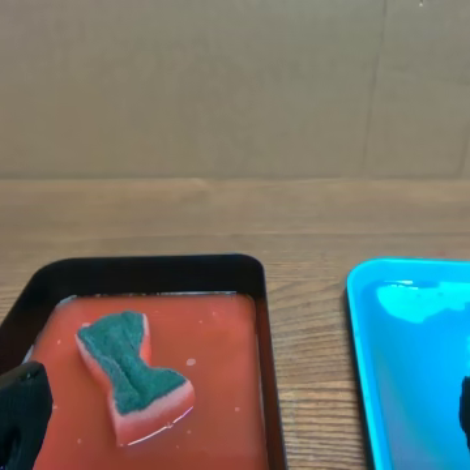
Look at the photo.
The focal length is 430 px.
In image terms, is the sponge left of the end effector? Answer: yes
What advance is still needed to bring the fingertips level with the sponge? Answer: ~11.7 centimetres
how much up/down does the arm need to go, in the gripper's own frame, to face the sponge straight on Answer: down: 12.5 centimetres
